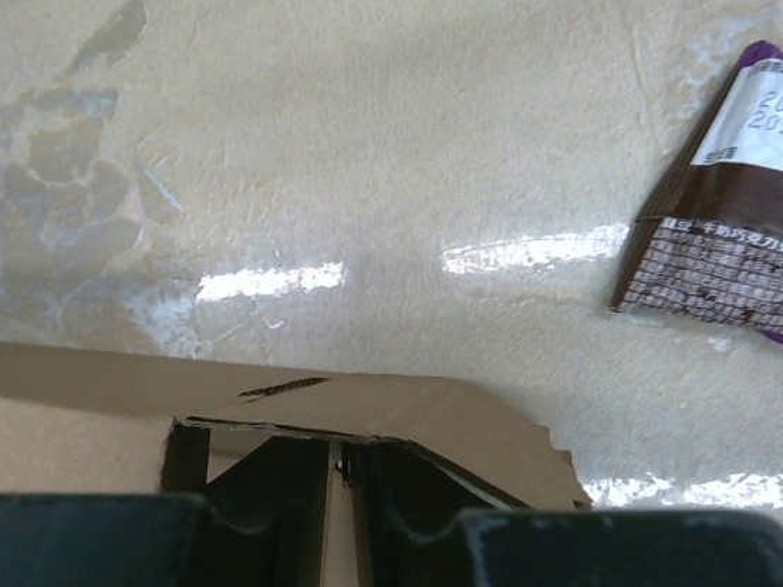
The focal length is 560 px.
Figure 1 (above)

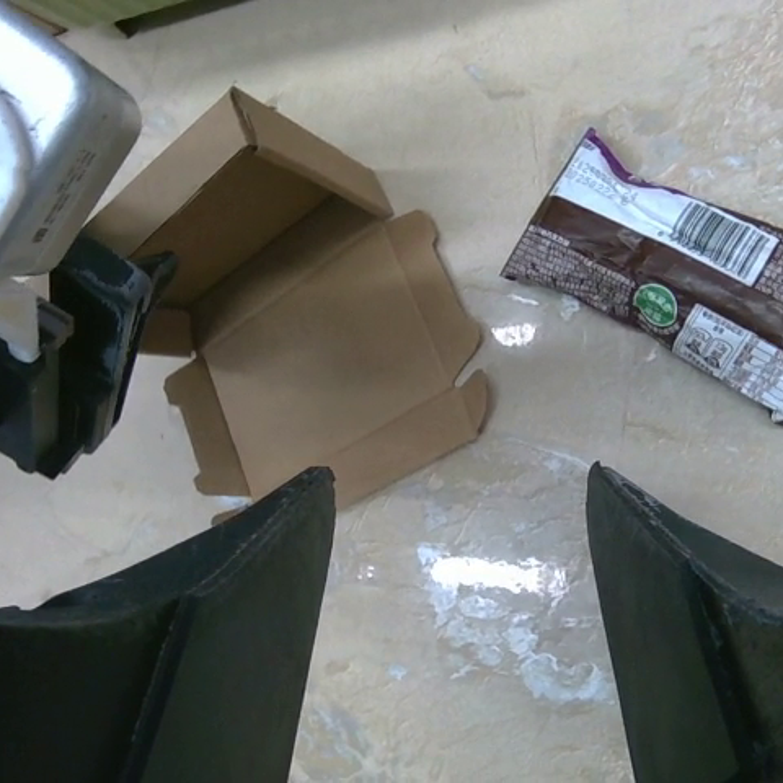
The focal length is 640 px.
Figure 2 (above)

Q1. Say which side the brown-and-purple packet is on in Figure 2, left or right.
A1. right

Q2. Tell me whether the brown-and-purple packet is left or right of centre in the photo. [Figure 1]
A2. right

